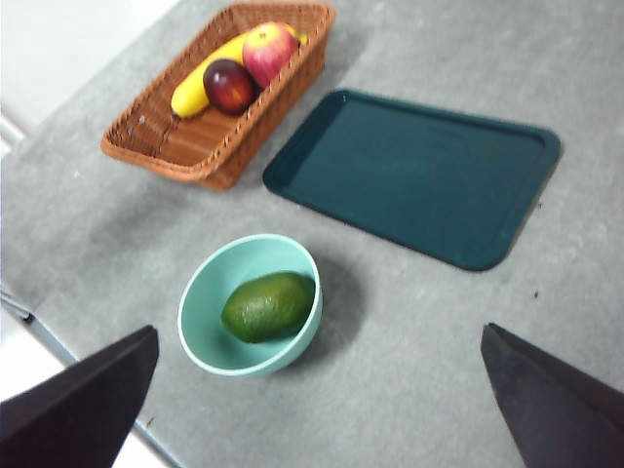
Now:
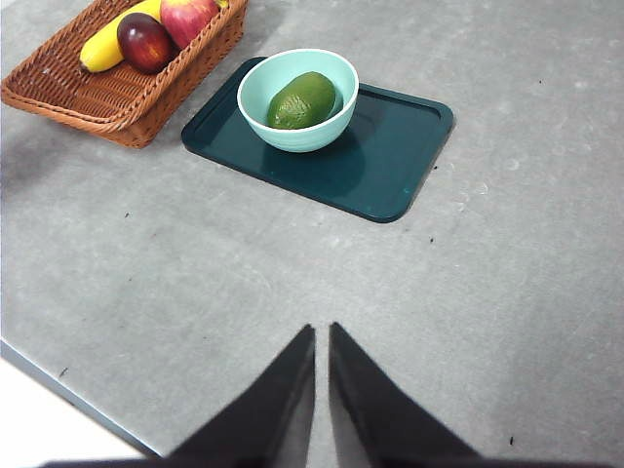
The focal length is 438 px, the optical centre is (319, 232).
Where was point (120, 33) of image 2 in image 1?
[206, 80]
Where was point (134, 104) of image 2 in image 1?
[216, 152]
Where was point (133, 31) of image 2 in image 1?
[217, 77]
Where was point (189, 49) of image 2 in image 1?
[269, 91]
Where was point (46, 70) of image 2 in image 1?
[142, 118]
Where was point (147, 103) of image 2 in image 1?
[229, 150]
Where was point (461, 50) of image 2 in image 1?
[569, 62]
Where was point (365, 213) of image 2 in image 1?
[454, 260]
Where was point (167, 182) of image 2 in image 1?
[248, 226]
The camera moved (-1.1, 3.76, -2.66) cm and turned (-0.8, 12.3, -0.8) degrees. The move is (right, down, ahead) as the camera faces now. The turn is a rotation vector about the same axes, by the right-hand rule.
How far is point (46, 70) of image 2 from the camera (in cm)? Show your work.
Match in image 1: (142, 118)
Lens distortion: small
Corrected for the turn = (142, 118) rotated by (0.8, -12.3, 0.8) degrees = (21, 94)
Parallax in x = 21 - 46 = -25 px
Pixels from centre = 21 - 319 = -298 px
Depth = (focal length * move right - pixels from centre * move ahead) / parallax = (438 * (-1.1) - (-298) * (-2.66)) / (-25) = (-481.8 - 792.68) / (-25) = -1274.48 / (-25) = 51.0 cm
